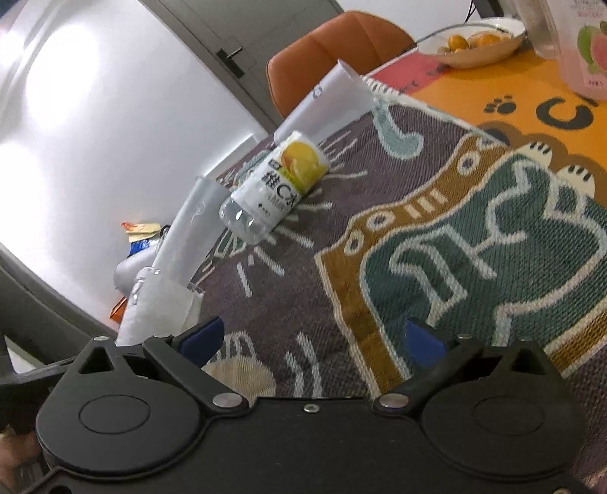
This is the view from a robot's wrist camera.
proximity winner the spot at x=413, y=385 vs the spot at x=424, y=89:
the spot at x=413, y=385
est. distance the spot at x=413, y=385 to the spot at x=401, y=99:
0.342m
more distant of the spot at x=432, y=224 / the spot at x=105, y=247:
the spot at x=105, y=247
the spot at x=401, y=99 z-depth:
0.306m
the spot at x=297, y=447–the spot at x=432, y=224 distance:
0.176m
